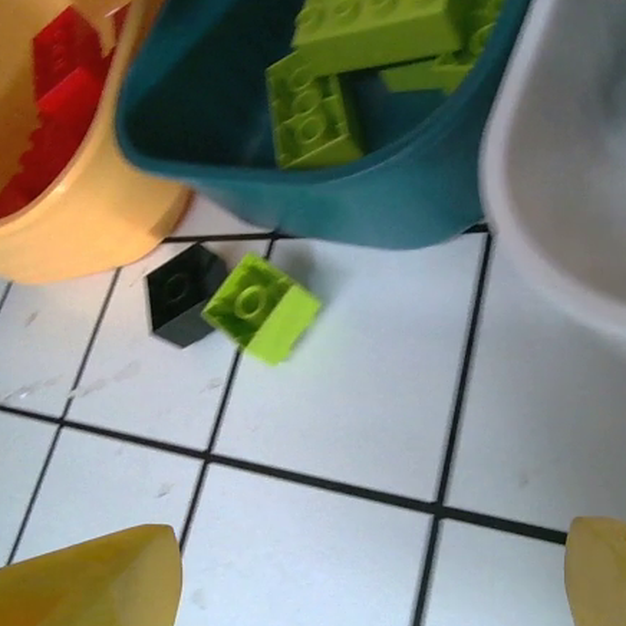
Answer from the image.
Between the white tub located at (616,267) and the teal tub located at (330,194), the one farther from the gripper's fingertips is the white tub.
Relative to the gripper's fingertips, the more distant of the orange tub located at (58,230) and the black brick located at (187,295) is the orange tub.
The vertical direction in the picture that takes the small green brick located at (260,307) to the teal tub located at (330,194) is up.
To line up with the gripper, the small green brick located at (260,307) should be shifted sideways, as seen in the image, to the right.
